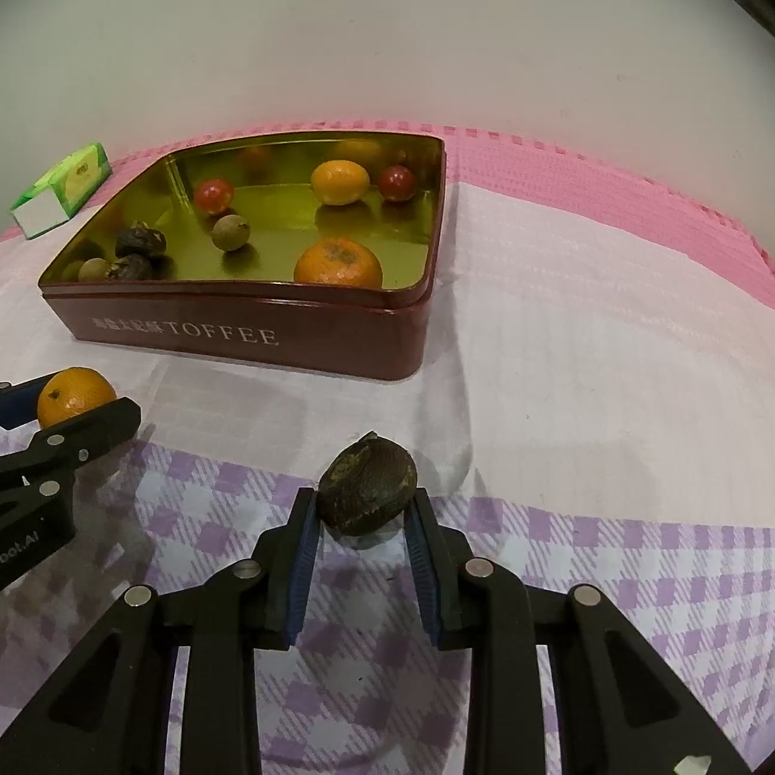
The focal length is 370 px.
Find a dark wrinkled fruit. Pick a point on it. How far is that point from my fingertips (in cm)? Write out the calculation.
Where the fingertips would meet: at (364, 506), depth ≈ 12.9 cm
Dark wrinkled fruit: at (366, 492), depth ≈ 10.6 cm
Forward = object depth - fingertip depth = 10.6 - 12.9 = -2.3 cm
Right of the fingertips ≈ 0.0 cm
Down from the fingertips ≈ -1.1 cm
Distance = √(forward² + right² + down²) = √((-2.3)² + 0.0² + (-1.1)²) = 2.5 cm
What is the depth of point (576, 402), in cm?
15.3
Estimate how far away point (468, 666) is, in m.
0.102
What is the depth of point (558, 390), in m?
0.156
